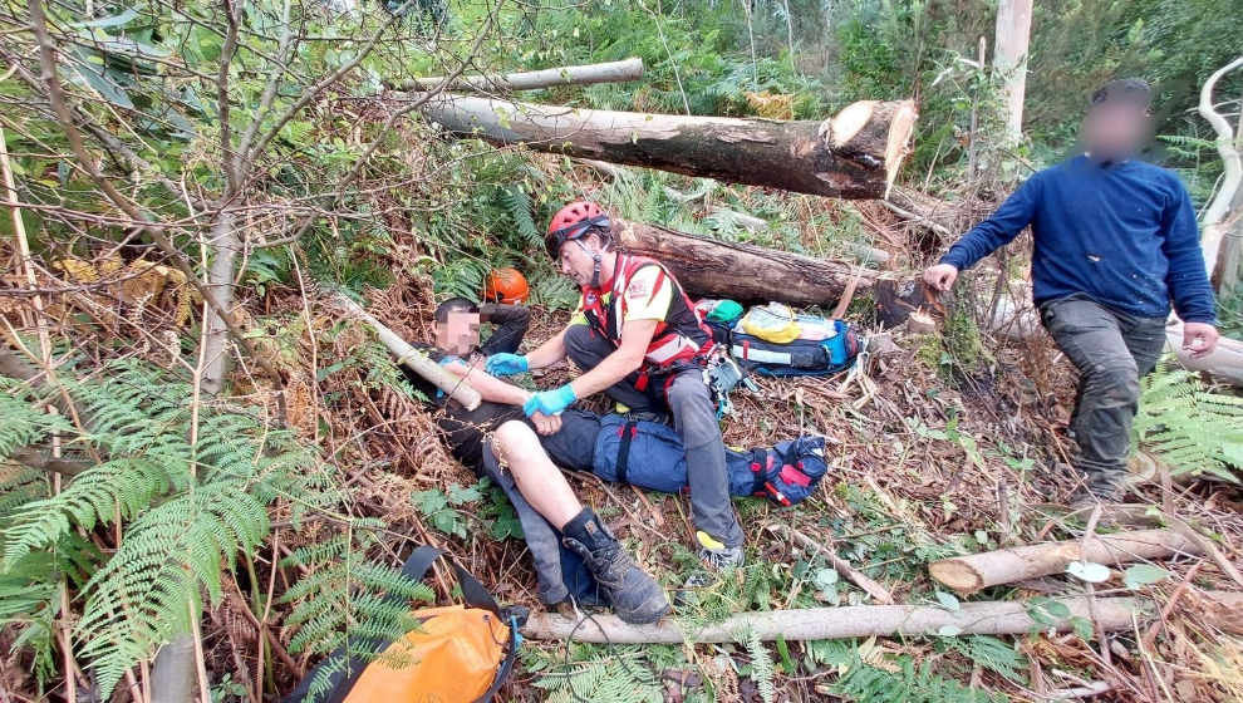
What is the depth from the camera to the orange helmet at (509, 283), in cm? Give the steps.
Edges: (484, 286), (529, 286)
Actual size across the line of sight ~ 31.4 cm
Size in pixels = 529 - 484 = 45 px
Focal length ~ 560 px
Distance = focal length * actual size / size in pixels = 560 * 31.4 / 45 = 390.8 cm
